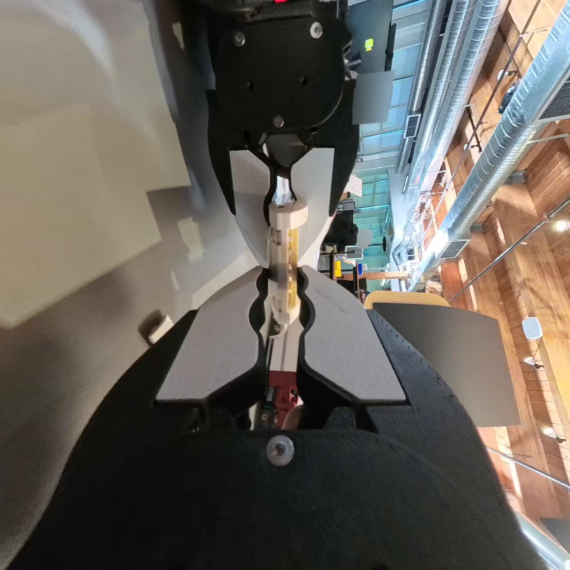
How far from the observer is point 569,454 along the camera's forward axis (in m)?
2.807

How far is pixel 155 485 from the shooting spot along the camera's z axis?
1.77 inches

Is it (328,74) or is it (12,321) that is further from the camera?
(328,74)

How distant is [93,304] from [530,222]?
15.429 ft

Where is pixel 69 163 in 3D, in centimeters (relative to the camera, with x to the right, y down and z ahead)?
(-8.6, -4.8, 9.5)

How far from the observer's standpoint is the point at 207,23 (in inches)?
5.13

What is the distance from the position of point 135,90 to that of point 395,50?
7.180 meters

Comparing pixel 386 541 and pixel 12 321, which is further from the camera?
pixel 12 321

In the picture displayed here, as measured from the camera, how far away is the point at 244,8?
11.0 cm

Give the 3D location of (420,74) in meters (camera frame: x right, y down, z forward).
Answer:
(2.798, -4.355, 4.937)

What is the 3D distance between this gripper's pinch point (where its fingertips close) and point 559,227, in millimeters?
3916

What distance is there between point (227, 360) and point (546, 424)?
16.384 ft

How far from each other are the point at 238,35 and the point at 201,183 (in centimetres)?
8.6

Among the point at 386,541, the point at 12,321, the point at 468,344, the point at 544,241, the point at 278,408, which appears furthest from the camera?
the point at 544,241

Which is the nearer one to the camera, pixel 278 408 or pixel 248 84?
pixel 248 84

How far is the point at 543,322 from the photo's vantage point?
282.1cm

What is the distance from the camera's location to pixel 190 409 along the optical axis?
61 millimetres

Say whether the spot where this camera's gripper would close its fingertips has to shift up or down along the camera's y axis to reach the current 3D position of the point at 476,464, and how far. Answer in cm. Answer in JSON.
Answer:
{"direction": "down", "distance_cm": 4.7}

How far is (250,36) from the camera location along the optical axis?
12.6 cm

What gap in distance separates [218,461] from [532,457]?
528.8 cm

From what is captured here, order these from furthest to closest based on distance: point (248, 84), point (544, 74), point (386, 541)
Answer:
point (544, 74)
point (248, 84)
point (386, 541)

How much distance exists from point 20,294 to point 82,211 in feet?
0.130

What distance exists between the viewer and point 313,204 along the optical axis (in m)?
0.158

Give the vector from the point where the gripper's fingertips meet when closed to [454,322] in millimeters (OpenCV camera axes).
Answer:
(464, 111, 510)

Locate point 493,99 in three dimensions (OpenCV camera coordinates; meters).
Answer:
(3.301, -2.929, 3.785)

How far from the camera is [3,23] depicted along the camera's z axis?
3.07 inches

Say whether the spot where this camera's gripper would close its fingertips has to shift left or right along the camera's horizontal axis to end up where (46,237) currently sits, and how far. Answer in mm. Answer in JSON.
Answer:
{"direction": "left", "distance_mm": 86}
